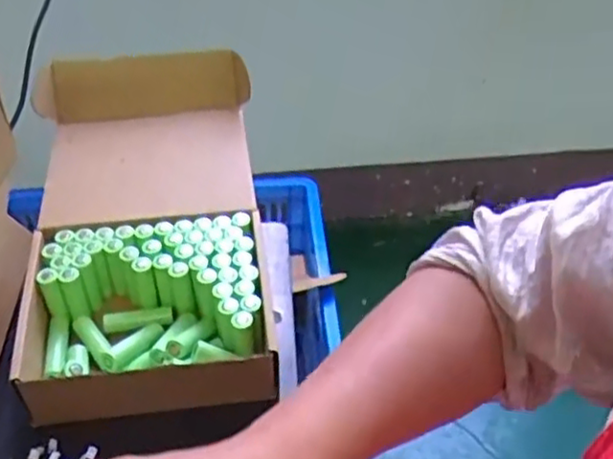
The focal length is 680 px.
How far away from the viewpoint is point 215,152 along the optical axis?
0.574 m

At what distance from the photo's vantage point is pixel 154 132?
56.8cm

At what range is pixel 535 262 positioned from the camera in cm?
33.1

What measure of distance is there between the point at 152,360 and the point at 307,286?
1.962 ft

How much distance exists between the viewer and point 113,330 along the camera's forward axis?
19.09 inches

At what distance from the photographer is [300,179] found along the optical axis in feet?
3.977

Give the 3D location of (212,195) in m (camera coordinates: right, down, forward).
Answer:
(-0.081, -0.029, 0.581)

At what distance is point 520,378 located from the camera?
1.166 feet

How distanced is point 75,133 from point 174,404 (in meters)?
0.269

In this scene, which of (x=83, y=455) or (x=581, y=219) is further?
(x=83, y=455)

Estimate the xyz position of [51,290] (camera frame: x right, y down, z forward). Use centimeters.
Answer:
(-17.8, 4.2, 46.6)

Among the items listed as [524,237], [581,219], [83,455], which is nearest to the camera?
[581,219]

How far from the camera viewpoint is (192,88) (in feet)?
1.982

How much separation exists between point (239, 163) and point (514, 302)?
303 millimetres

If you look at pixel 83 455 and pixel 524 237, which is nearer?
pixel 524 237

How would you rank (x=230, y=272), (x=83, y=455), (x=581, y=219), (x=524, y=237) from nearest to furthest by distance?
(x=581, y=219) < (x=524, y=237) < (x=83, y=455) < (x=230, y=272)

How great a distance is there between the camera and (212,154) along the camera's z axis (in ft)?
1.878

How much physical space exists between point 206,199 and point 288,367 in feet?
0.564

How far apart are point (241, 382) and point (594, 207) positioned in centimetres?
23.4

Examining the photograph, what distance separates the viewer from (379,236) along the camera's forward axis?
1.625 meters

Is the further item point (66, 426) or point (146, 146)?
point (146, 146)

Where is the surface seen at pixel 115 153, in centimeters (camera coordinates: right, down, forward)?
(-16.4, -6.5, 57.5)

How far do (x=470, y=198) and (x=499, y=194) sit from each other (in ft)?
0.253
